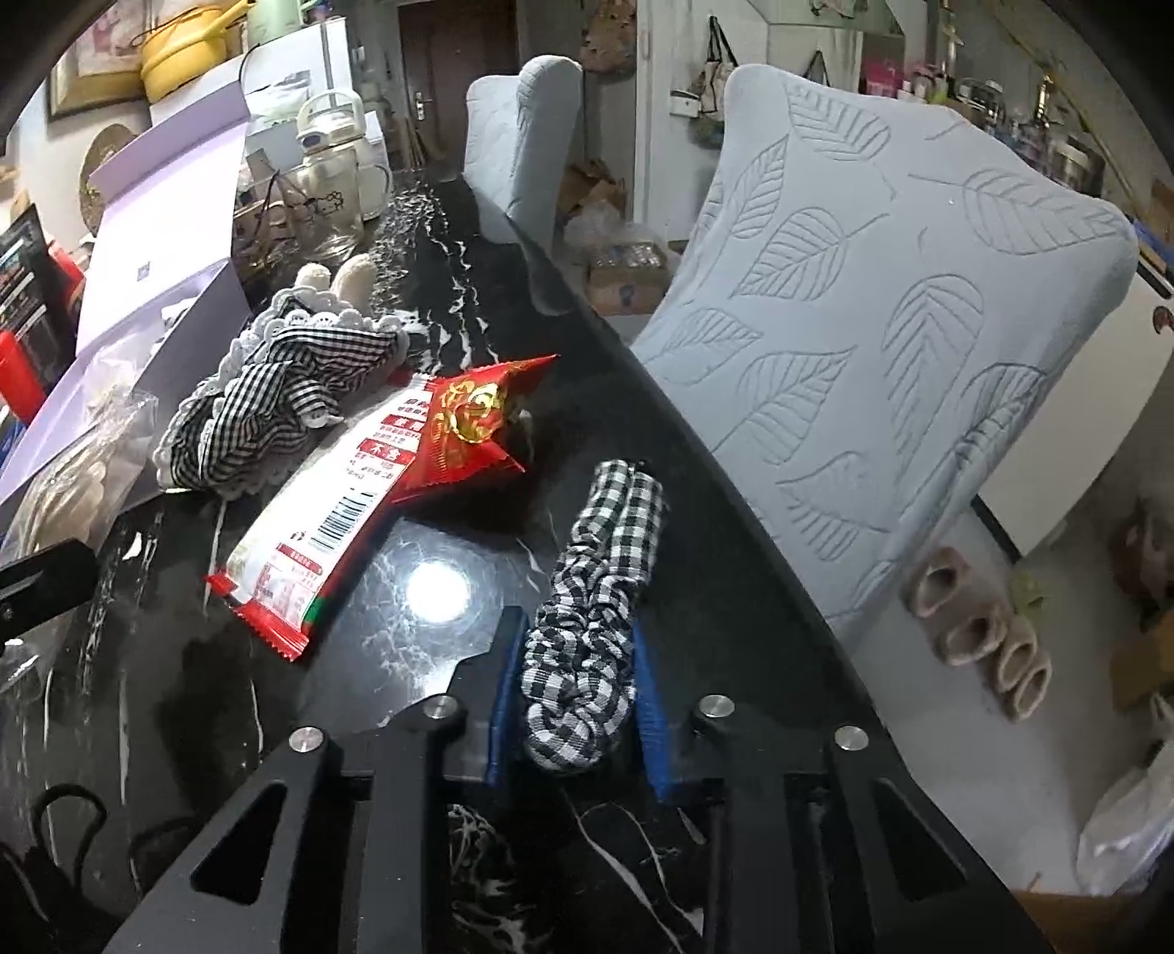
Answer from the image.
Of the soft black-and-white gingham cloth strip at x=577, y=667 and the red snack packet at x=434, y=435, the lower depth value goes to the soft black-and-white gingham cloth strip.
For the soft black-and-white gingham cloth strip at x=577, y=667, the width is 2.4 centimetres.
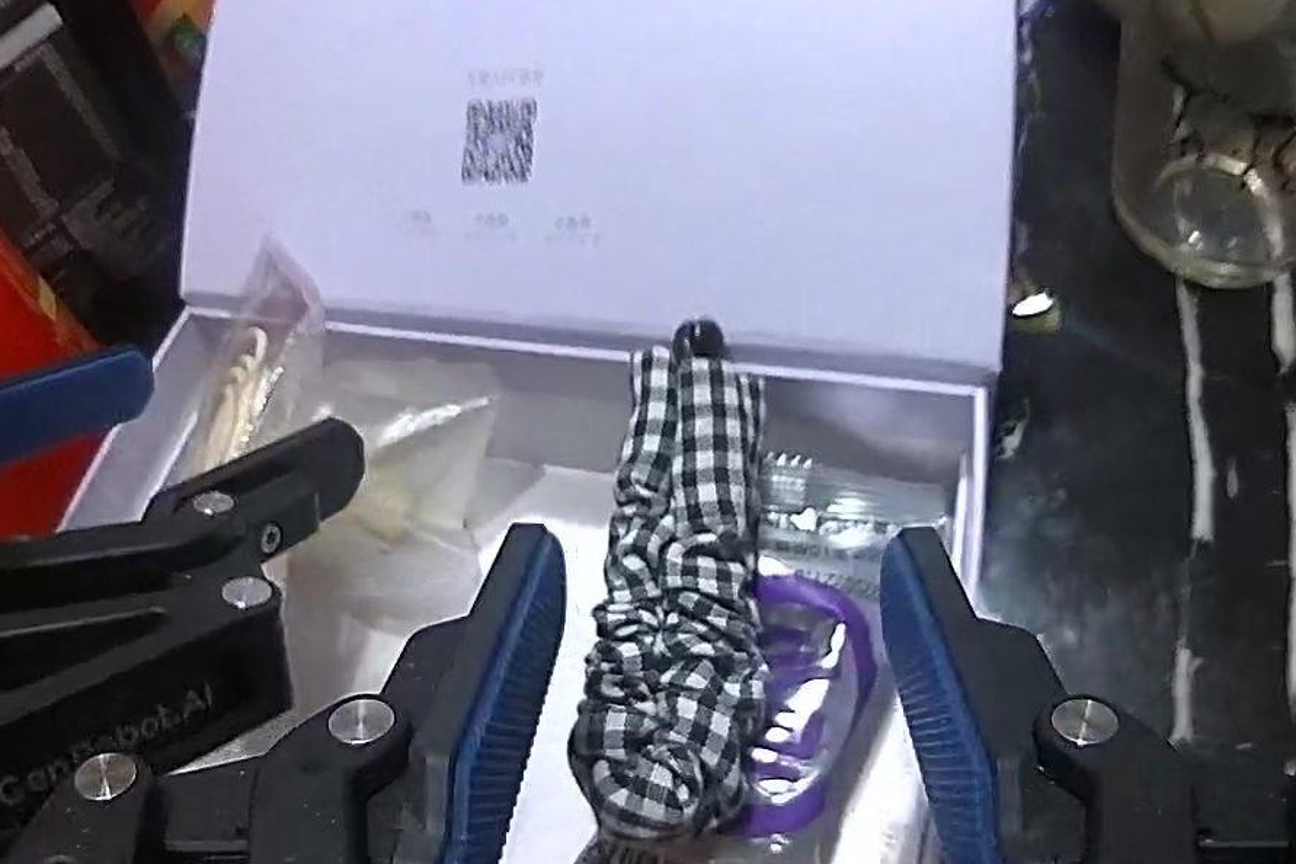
For the black-and-white checked scrunchie, the width is 2.6 centimetres.
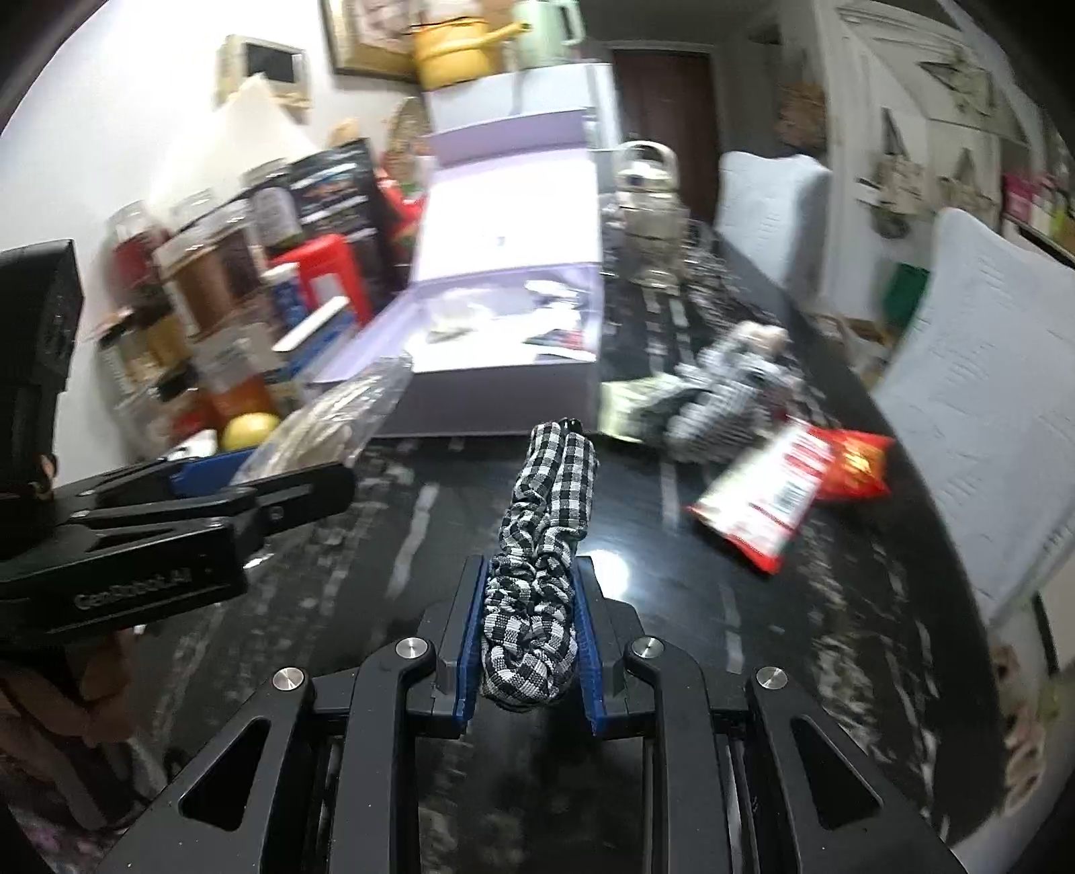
For the black-and-white checked fabric roll at x=528, y=611, the width is 2.2 centimetres.
